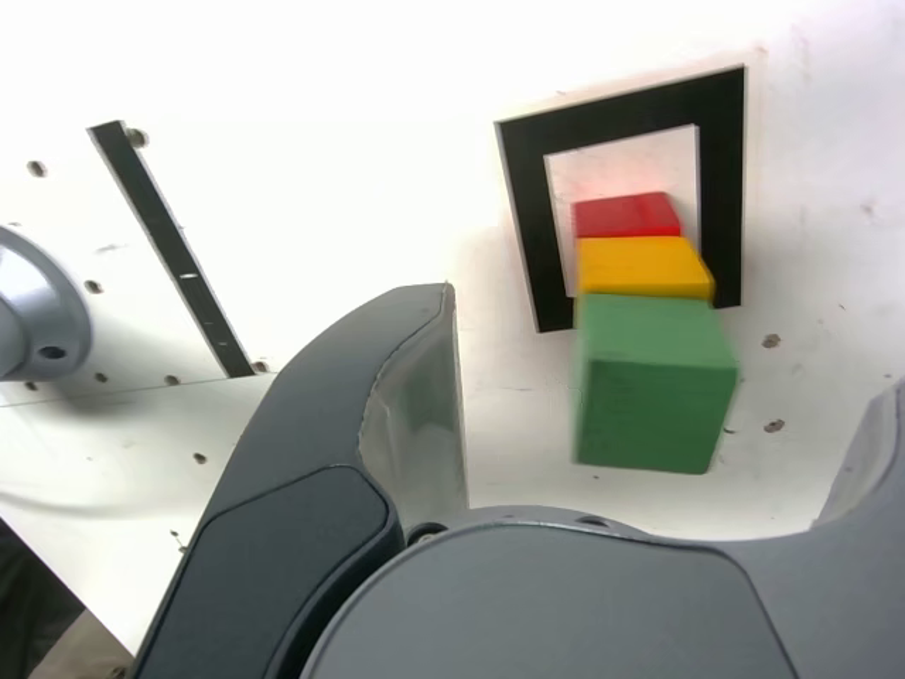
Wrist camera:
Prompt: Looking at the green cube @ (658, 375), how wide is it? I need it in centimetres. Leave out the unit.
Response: 3.9

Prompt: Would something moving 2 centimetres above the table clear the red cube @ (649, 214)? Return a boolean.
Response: False

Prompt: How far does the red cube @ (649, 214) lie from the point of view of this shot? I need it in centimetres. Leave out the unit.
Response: 22.0

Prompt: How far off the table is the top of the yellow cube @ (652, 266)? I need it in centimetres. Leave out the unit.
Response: 8.1

